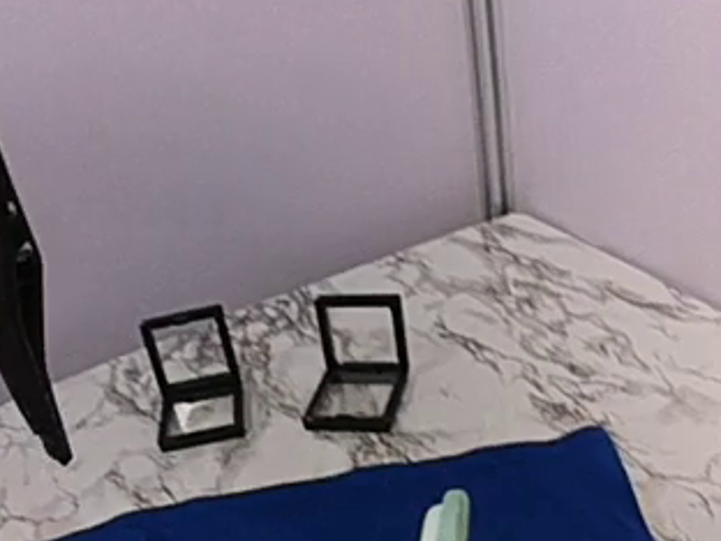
Camera distance of the spot at <673, 31>?

about 62.3 centimeters

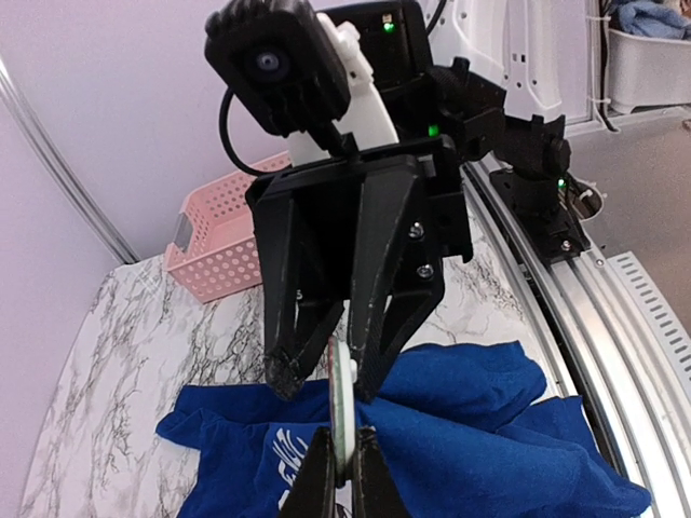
Camera distance of the spot at <131, 283>?

about 61.4 centimeters

